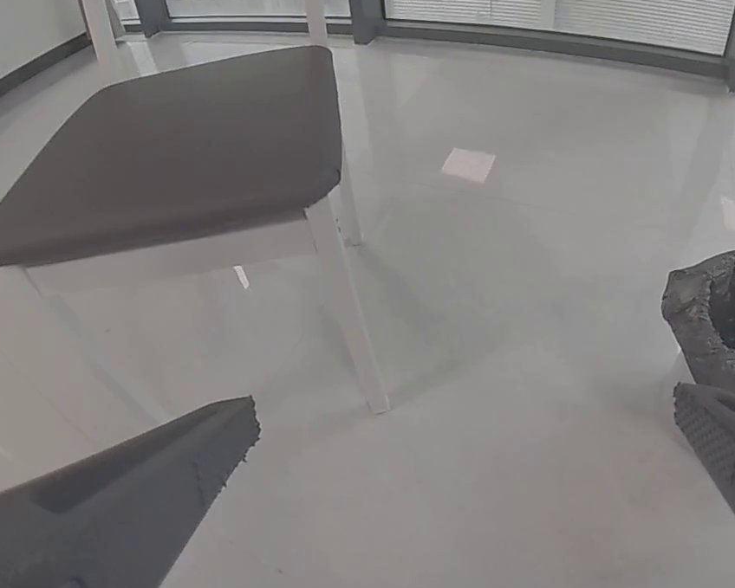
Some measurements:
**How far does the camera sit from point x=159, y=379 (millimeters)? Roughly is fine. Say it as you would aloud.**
Seven hundred ninety-four millimetres.

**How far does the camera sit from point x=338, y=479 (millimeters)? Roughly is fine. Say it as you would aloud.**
Six hundred forty-two millimetres.

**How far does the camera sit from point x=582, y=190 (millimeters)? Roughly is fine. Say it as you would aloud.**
Nine hundred twelve millimetres.

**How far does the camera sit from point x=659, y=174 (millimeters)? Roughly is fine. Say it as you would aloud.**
Eight hundred ninety-eight millimetres.

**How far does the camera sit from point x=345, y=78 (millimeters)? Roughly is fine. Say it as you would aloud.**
One thousand four hundred forty-two millimetres.

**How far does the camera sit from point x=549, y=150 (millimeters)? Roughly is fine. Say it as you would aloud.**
One thousand nineteen millimetres.

